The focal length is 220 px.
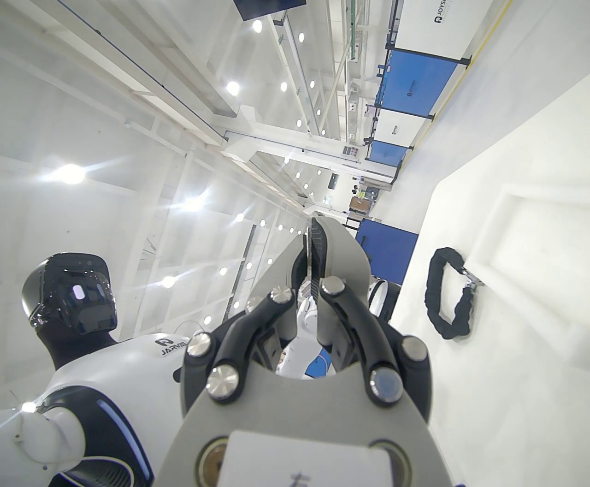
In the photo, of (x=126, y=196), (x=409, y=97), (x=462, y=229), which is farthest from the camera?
(x=409, y=97)

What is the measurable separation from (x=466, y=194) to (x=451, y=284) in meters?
0.253

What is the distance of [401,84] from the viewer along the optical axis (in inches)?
119.58

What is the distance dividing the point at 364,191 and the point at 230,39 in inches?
151.87

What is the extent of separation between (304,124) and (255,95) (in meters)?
1.793

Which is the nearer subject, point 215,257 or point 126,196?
point 126,196

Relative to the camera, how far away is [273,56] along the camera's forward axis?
3.950m

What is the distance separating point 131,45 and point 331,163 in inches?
124.33

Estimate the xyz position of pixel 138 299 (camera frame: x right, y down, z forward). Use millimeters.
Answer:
(-2254, 1040, 3296)

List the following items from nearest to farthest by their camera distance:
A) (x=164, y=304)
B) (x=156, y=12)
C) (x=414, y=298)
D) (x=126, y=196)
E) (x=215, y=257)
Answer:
(x=414, y=298), (x=156, y=12), (x=126, y=196), (x=164, y=304), (x=215, y=257)

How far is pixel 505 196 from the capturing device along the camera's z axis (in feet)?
1.294

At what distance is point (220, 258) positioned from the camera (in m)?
4.732

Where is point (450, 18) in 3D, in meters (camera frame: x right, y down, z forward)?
(1.778, -2.286, 2.115)

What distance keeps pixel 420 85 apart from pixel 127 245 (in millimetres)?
4610

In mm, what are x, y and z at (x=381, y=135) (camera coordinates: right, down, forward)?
(1783, -1783, 4068)

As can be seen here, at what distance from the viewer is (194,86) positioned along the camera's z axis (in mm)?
3050

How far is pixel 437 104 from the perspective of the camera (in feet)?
10.453

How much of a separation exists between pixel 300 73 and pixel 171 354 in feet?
16.826

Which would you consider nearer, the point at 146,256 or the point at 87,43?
the point at 87,43

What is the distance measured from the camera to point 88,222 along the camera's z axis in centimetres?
247.1

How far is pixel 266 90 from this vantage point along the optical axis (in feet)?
13.705

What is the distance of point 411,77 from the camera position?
2880 mm
